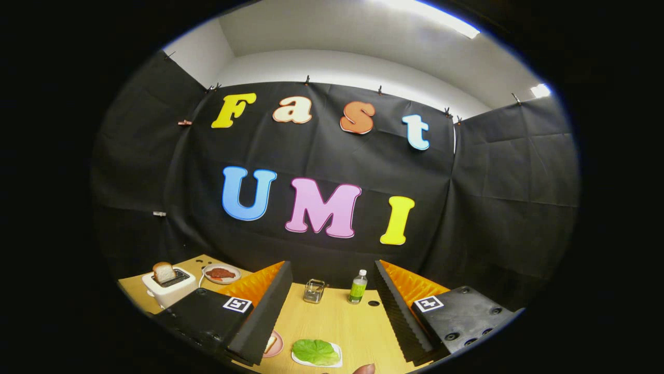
Is the point at (x=400, y=109) or the point at (x=282, y=177) the nearer one?
Answer:
It's the point at (x=282, y=177).
Say which is nearer to the lens: the point at (x=326, y=103) or the point at (x=286, y=307).
Answer:
Pretty sure it's the point at (x=286, y=307).
The point at (x=407, y=253) closer than 0.6 m to the lens? Yes or no?
Answer:
No.
Please report the distance between the lens and the point at (x=315, y=135). Roughly is fine.
Answer:
About 0.91 m from the camera.
What's the length of the vector from the point at (x=442, y=156) to the point at (x=407, y=253)? Roughly is fine.
Answer:
~0.74 m
